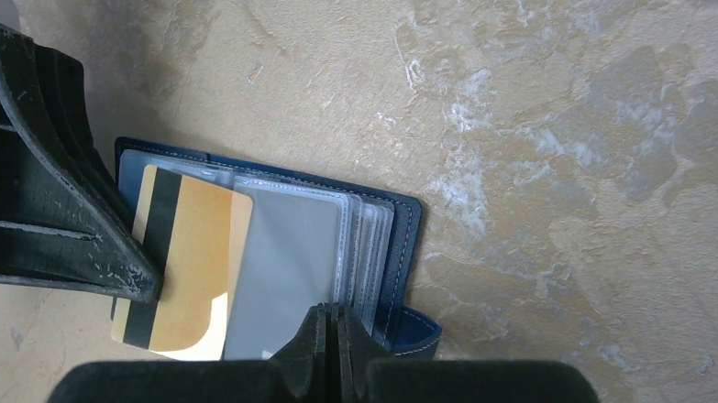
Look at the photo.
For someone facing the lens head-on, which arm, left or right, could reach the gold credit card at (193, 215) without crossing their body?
right

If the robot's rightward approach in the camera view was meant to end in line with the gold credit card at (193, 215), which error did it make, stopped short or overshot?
overshot

